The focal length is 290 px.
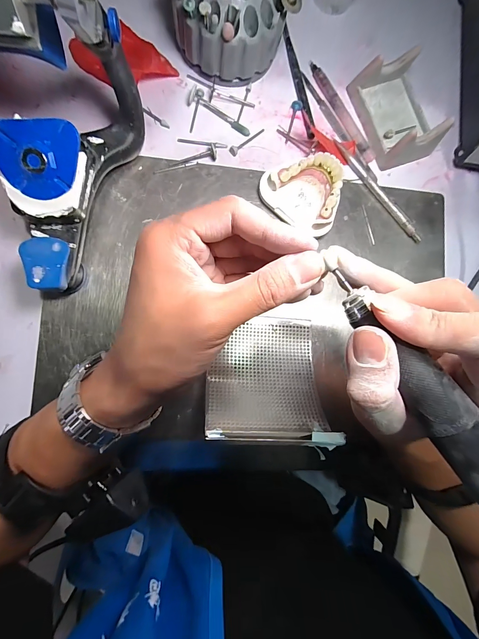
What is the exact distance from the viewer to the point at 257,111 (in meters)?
0.30

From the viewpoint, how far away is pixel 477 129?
0.971 ft

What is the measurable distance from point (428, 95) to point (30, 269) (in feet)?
1.48

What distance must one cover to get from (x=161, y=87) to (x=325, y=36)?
189 millimetres

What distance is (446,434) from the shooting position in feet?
0.41

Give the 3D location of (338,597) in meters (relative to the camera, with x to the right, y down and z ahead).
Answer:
(0.098, 0.275, 0.285)

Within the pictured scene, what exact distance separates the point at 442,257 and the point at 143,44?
0.38 metres

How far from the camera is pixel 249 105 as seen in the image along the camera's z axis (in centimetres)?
29.6

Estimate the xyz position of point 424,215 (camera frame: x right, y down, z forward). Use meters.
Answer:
(0.202, -0.113, 0.314)

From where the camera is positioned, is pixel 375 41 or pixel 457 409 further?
pixel 375 41

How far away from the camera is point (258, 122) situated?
29.7 cm

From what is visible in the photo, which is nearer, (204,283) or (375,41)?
(204,283)

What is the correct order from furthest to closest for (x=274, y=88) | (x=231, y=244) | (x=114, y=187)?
(x=274, y=88)
(x=114, y=187)
(x=231, y=244)

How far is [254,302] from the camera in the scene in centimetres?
13.7

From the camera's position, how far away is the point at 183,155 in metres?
0.28

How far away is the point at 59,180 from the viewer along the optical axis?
21.9 centimetres

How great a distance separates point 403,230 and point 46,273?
0.34m

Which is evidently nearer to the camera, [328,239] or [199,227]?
[199,227]

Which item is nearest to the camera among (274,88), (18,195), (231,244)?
(231,244)

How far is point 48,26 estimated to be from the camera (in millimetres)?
186

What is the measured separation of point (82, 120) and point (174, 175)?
10.2cm

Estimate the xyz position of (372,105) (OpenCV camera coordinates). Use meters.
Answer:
(0.141, -0.226, 0.305)

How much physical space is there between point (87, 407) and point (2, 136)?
8.04 inches
